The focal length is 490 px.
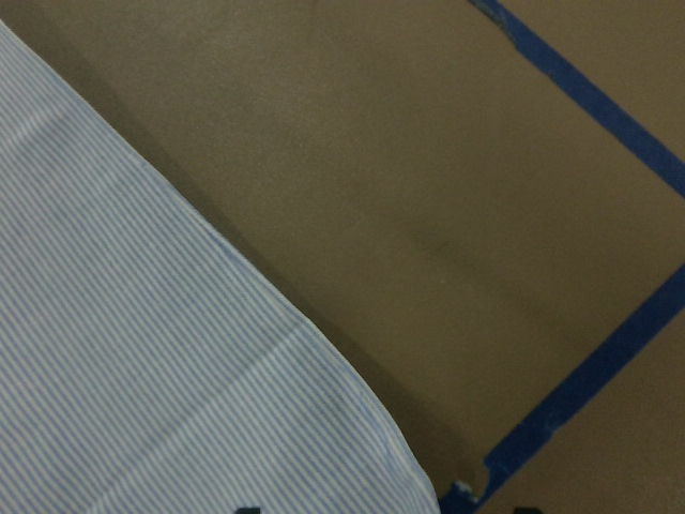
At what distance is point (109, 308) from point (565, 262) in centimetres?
16.4

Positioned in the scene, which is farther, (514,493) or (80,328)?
(80,328)

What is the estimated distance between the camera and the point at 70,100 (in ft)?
0.652

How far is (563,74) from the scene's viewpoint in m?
0.184

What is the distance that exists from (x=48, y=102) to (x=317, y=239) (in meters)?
0.125

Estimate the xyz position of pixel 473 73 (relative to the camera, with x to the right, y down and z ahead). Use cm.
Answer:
(4.9, -6.9, 18.8)

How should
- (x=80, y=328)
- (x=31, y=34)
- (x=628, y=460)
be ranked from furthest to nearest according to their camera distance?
(x=31, y=34) → (x=80, y=328) → (x=628, y=460)

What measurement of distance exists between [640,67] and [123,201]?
0.655 ft

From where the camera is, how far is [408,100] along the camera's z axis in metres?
0.188

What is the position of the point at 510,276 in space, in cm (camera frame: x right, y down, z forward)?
(5.8, 0.7, 17.1)

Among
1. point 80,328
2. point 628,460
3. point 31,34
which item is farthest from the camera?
point 31,34

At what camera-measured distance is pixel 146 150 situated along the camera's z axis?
19.4cm

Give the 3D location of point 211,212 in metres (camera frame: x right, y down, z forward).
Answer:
(-0.050, -0.016, 0.186)

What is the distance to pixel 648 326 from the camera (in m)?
0.164

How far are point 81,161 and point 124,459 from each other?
114 mm

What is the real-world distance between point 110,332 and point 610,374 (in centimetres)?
17.4

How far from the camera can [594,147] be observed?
7.00 inches

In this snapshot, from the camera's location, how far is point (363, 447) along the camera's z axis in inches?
6.29

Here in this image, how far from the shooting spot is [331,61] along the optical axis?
0.194m

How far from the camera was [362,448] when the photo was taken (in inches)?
6.29

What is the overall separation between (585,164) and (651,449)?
0.097 m

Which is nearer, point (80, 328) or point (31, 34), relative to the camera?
point (80, 328)

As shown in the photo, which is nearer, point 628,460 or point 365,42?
point 628,460
